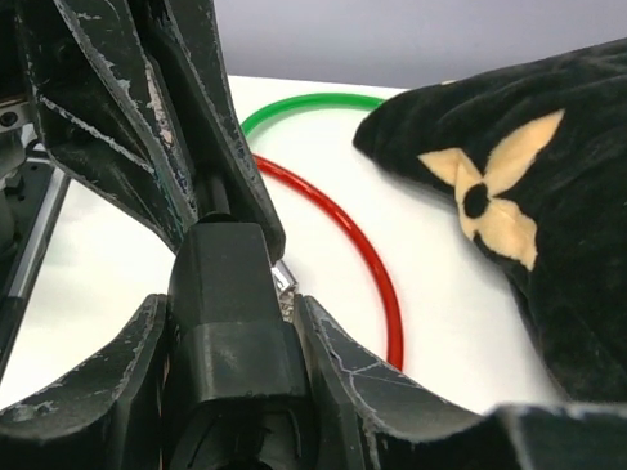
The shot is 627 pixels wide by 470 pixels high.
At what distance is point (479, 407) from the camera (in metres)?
0.42

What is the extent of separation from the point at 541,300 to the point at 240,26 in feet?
1.44

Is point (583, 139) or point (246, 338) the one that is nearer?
point (246, 338)

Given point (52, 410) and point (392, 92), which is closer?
point (52, 410)

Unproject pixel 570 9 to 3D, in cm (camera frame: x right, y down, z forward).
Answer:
(28.2, -24.9, 65.5)

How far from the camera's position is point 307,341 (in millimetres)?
115

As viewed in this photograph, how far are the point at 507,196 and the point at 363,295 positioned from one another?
0.452 ft

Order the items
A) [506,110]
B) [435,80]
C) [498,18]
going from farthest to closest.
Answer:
[435,80] → [498,18] → [506,110]

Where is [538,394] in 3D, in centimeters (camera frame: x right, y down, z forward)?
(16.5, 11.8, 43.2)

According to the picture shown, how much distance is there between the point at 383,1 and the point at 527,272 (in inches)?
13.93

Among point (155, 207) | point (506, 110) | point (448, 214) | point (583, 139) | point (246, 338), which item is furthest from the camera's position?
point (448, 214)

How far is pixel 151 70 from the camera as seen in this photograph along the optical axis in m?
0.14

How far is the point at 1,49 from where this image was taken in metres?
0.16

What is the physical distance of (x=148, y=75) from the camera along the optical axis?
5.49 inches

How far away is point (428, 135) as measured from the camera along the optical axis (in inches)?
20.51

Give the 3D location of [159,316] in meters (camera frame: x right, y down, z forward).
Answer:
(-0.034, 0.018, 0.120)

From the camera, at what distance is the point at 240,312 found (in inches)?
4.20

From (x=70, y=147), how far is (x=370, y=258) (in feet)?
1.12

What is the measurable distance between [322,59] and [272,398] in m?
0.64

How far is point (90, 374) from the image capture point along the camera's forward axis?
87 mm

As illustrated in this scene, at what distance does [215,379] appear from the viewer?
9.1 centimetres

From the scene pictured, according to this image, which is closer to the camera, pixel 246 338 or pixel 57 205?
pixel 246 338

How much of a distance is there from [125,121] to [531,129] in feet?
1.21
